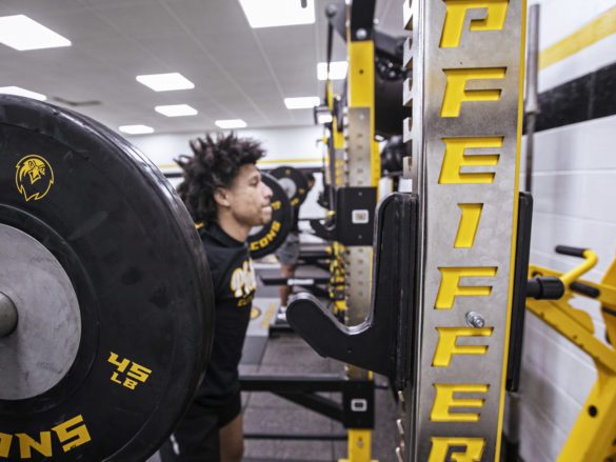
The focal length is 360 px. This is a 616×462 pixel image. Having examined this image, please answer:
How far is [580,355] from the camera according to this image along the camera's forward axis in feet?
4.85

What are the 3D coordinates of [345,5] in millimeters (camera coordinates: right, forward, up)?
(182, 1778, 1109)

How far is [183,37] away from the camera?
354 cm

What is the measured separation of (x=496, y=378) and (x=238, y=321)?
1.00 m

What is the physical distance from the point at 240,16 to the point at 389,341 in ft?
11.8

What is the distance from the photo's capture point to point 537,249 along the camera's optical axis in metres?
1.77

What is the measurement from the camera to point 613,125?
131 centimetres

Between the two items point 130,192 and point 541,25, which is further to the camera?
point 541,25

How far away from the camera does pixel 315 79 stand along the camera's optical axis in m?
5.37

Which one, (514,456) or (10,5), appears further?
(10,5)

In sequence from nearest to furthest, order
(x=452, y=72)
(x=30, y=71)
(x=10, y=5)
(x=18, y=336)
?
1. (x=452, y=72)
2. (x=18, y=336)
3. (x=10, y=5)
4. (x=30, y=71)

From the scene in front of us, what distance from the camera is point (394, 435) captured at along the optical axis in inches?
90.7

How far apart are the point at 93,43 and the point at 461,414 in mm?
4278

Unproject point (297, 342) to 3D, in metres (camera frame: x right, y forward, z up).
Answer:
(-0.12, 3.68, -1.15)

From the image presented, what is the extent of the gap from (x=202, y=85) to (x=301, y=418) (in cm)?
483

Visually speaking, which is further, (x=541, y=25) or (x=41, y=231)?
(x=541, y=25)

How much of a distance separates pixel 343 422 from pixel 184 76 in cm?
475

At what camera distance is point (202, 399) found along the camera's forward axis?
1254mm

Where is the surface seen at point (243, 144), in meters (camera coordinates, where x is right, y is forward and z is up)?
(-0.27, 1.48, 0.36)

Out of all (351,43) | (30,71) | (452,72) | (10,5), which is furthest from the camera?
(30,71)

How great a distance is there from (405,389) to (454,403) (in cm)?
7

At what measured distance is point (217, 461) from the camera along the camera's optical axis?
49.3 inches

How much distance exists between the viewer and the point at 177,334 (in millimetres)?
463
